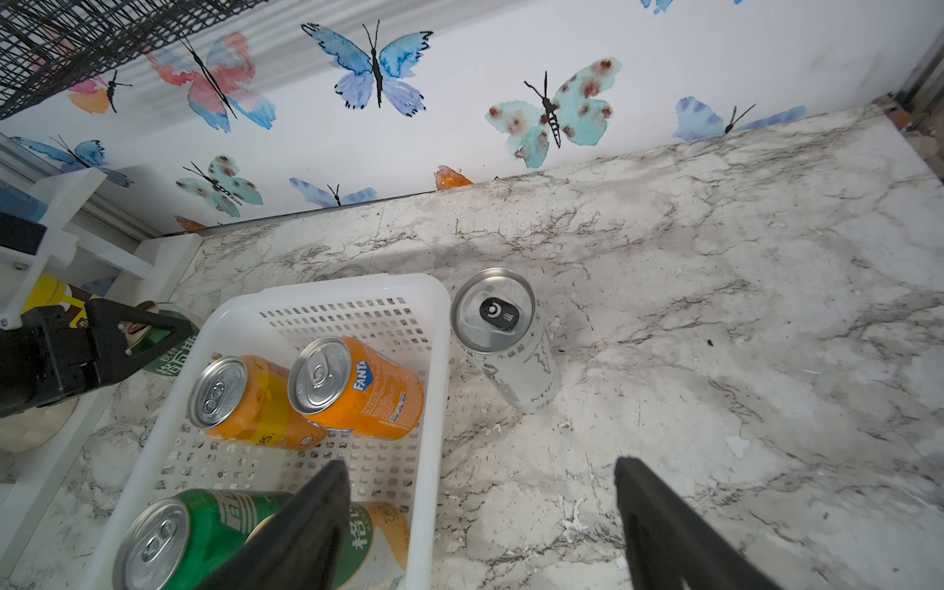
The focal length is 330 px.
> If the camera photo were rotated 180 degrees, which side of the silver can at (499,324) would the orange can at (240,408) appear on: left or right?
right
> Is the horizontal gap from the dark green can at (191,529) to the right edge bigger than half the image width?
yes
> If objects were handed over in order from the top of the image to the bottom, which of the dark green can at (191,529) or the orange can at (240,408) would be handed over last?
the dark green can
